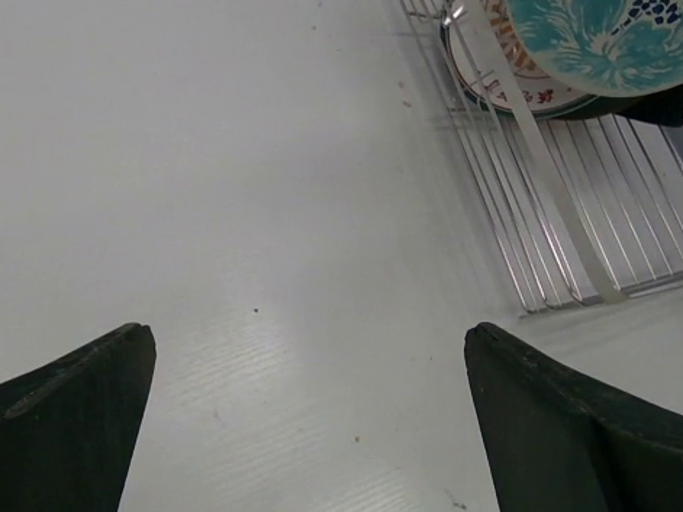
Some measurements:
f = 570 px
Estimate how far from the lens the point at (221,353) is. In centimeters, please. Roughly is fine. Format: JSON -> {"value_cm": 35}
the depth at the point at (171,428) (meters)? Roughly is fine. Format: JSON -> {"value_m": 0.32}
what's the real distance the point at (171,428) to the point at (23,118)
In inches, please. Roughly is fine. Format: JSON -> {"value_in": 8}
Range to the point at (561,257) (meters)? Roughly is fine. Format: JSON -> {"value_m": 0.54}
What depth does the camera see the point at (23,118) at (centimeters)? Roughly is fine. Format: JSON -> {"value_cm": 35}
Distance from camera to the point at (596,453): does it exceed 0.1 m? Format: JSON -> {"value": false}
